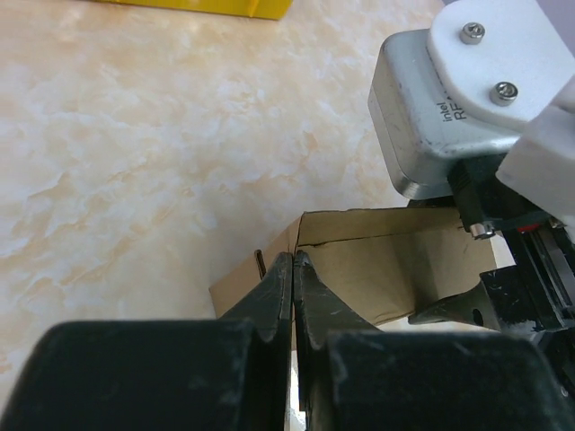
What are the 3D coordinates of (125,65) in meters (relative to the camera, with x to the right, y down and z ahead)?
(-0.136, -0.123, 0.282)

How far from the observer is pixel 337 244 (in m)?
0.185

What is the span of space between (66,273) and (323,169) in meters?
0.224

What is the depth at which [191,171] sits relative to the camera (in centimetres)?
27.5

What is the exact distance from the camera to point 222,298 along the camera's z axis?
232 mm

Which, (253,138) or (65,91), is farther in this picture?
(253,138)

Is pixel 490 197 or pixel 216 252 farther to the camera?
pixel 216 252

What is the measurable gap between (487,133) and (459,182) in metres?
0.012

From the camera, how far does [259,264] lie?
0.589 feet

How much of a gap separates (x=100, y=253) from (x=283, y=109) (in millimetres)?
207

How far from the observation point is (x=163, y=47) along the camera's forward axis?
0.305 metres

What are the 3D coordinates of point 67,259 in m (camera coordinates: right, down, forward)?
(-0.140, 0.027, 0.217)

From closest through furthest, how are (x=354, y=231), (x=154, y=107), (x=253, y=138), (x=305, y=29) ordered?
(x=354, y=231), (x=154, y=107), (x=253, y=138), (x=305, y=29)

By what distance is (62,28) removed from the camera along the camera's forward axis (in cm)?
26.9

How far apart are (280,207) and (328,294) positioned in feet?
0.676

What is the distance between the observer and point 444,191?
0.095 m

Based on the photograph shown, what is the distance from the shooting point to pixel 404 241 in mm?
209

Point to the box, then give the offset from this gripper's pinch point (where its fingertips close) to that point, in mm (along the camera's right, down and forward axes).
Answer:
(377, 269), offset (47, 11, 47)
